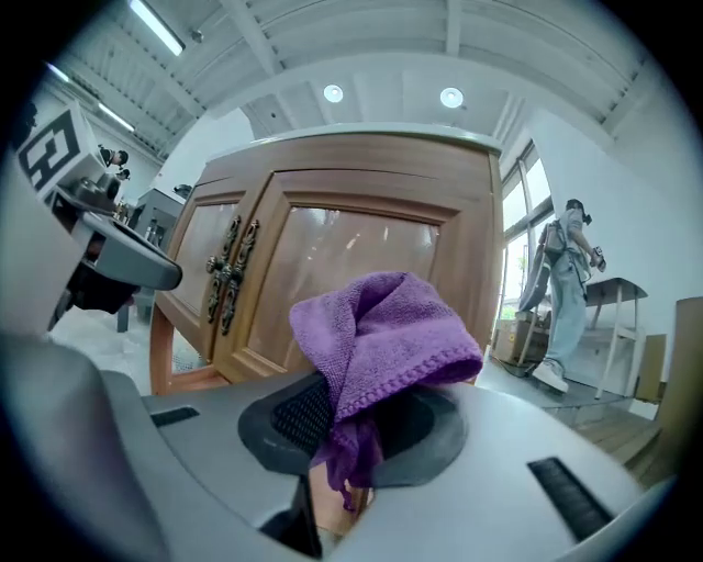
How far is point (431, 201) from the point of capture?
14.2 centimetres

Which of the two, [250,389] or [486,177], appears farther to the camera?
[486,177]

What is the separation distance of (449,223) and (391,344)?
12.5cm

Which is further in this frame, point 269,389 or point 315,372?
point 315,372

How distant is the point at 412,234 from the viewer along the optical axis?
147 millimetres

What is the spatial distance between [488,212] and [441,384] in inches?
6.24

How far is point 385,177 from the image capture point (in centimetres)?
15.8

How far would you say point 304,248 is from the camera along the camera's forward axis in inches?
6.67

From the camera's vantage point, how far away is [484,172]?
135 mm

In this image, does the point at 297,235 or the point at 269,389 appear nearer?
the point at 269,389

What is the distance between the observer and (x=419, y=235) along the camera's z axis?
0.476ft

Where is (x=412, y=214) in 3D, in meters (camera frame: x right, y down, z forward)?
(0.056, -0.066, 0.148)

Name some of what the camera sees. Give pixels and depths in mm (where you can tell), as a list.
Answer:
- person (559, 285)
- cabinet (353, 263): 155 mm
- cloth (379, 335): 89 mm

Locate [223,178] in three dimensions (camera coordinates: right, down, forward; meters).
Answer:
(-0.244, -0.197, 0.233)

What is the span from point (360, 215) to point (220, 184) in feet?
0.94

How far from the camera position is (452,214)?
13.7cm

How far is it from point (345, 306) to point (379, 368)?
42mm

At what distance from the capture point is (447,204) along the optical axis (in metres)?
0.14
